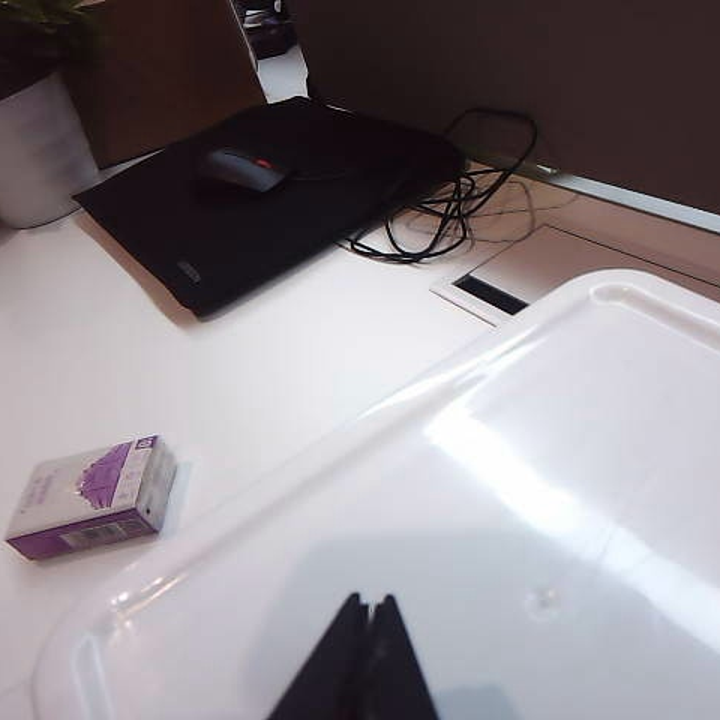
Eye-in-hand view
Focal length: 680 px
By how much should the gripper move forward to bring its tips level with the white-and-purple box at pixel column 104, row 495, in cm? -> 20.6 cm
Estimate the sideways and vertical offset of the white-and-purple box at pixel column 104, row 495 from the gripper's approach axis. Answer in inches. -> left by 6.8 in and down by 6.7 in
